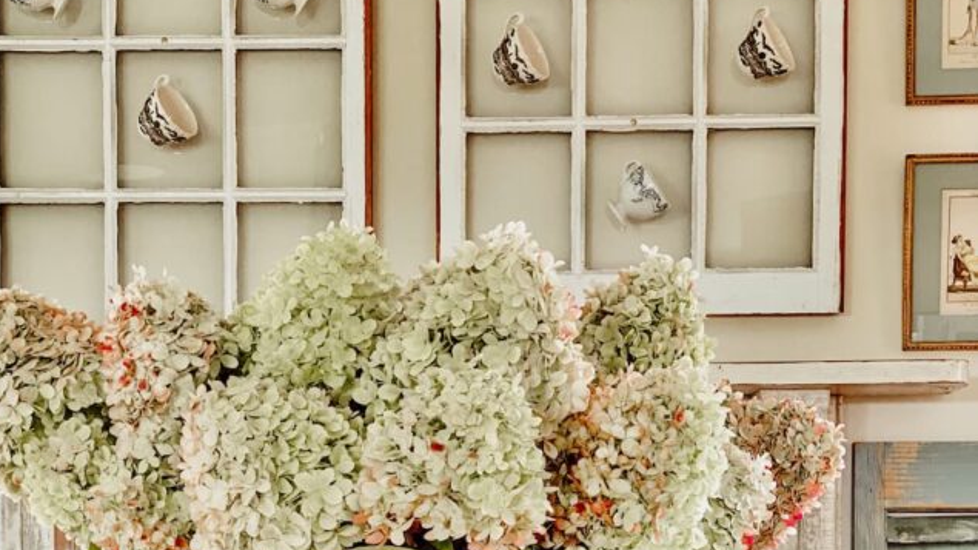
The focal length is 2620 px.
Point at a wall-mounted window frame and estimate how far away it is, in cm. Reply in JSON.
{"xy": [689, 120], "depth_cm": 396.6}
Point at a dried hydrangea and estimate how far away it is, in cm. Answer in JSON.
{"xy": [151, 435], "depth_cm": 199.9}
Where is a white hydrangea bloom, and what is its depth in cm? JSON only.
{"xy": [638, 479], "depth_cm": 198.5}
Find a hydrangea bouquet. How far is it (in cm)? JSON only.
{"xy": [382, 427], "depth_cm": 194.0}
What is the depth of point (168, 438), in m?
1.999
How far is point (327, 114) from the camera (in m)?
4.003
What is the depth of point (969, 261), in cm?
397.7
